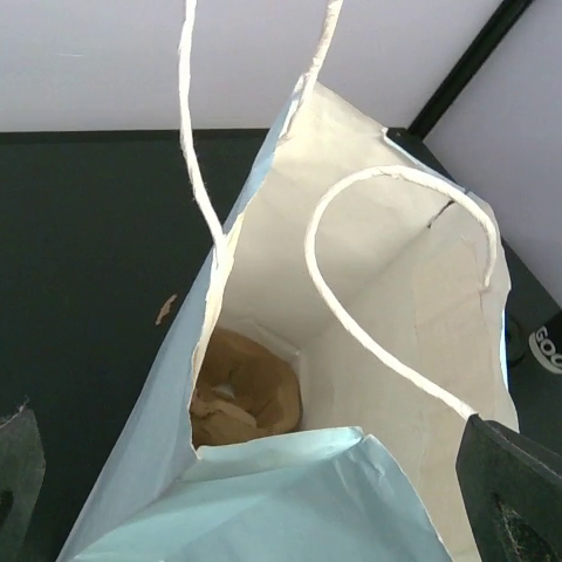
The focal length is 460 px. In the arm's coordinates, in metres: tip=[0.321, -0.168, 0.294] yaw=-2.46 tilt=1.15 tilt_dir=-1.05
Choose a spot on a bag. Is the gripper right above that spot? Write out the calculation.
Bag: at (409, 258)
Going straight down, the gripper lands: below the image
Offset right in the image ≈ 0.127 m
Offset up in the image ≈ 0.155 m
Image right, in the arm's axes = (cos(yaw), sin(yaw)) = (cos(-2.46), sin(-2.46)) = (-0.777, -0.630)
Image up, in the arm's axes = (-sin(yaw), cos(yaw)) = (0.630, -0.777)
Move = offset right × image right + offset up × image up = 0.127 × (-0.777, -0.630) + 0.155 × (0.630, -0.777) = (-0.001, -0.200) m
Goal = tip + move = (0.321, -0.168) + (-0.001, -0.200) = (0.320, -0.368) m
Distance to move = √((-0.001)² + (-0.200)²) = 0.200 m
Lined up (within 0.02 m)? 0.200 ≥ 0.02, so no
